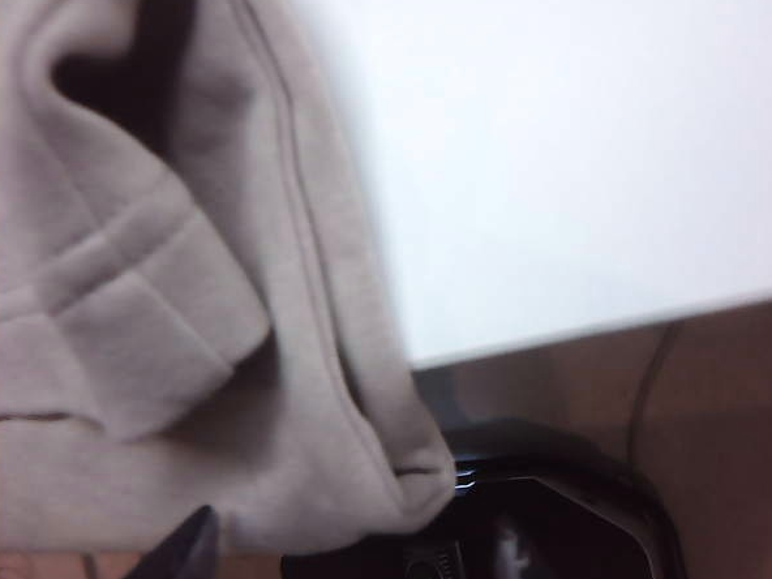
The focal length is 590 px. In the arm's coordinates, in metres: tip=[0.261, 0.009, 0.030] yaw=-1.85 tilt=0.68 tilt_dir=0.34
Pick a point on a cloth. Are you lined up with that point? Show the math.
Cloth: pixel (192, 341)
Where the gripper would land if lowered vertically: (355, 524)
Error right in the picture ≈ -0.010 m
Error up in the picture ≈ 0.031 m
Picture right, in the arm's axes = (cos(yaw), sin(yaw)) = (cos(-1.85), sin(-1.85)) = (-0.276, -0.961)
Picture up, in the arm's axes = (-sin(yaw), cos(yaw)) = (0.961, -0.276)
Move = error right × picture right + error up × picture up = -0.010 × (-0.276, -0.961) + 0.031 × (0.961, -0.276) = (0.033, 0.001) m
Target = tip + move = (0.261, 0.009) + (0.033, 0.001) = (0.294, 0.010) m
Distance to move = √(0.033² + 0.001²) = 0.033 m
Lined up (within 0.02 m)? 0.033 ≥ 0.02, so no
